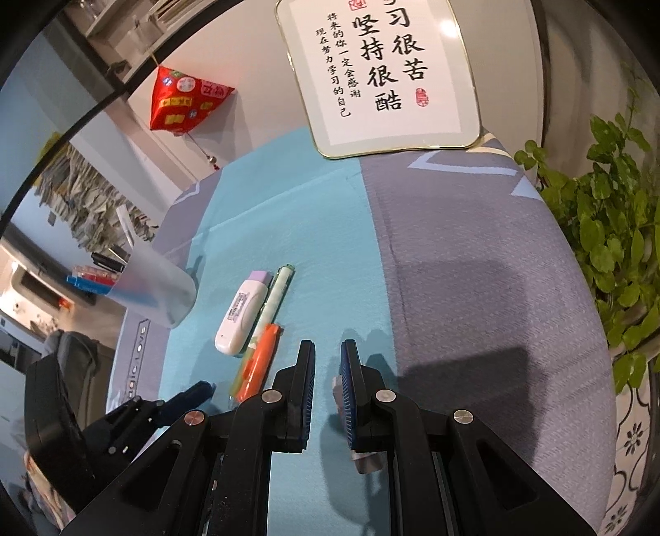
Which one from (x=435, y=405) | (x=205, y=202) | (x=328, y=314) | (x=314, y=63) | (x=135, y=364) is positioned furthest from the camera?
(x=205, y=202)

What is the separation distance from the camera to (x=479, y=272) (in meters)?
0.149

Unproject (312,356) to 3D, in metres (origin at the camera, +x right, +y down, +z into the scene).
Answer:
(-0.007, 0.033, 0.110)

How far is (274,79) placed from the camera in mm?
431

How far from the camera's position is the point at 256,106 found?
0.492 m

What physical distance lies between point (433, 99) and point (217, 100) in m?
0.492

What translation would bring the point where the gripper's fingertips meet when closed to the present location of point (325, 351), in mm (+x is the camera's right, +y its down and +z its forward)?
(-3, 11, 40)

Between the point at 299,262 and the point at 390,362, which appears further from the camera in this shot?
the point at 299,262

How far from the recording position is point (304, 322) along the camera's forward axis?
0.618 ft

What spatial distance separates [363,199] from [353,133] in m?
0.091

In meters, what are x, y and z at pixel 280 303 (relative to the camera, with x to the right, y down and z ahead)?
(-0.039, 0.018, 0.206)

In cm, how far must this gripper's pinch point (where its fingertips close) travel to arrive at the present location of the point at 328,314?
5.5

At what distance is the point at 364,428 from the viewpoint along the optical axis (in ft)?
0.229

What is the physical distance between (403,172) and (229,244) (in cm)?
20.8

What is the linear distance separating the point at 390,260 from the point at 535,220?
12.5 centimetres

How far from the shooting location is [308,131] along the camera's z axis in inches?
13.94

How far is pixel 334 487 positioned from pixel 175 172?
0.823 metres

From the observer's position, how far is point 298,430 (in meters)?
0.068

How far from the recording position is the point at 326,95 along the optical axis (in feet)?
0.748

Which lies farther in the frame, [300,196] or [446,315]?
[300,196]

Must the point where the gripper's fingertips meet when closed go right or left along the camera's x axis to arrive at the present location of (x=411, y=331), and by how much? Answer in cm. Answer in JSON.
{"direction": "right", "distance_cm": 5.1}

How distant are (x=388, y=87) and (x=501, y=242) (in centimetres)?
18.6

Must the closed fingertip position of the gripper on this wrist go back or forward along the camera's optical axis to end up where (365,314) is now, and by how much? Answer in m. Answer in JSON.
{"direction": "forward", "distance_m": 0.042}

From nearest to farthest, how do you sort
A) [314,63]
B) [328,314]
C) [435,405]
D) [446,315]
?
[435,405]
[446,315]
[328,314]
[314,63]

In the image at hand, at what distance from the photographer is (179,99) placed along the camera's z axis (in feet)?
1.172

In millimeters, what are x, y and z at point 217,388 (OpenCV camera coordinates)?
(-95, 91, 190)
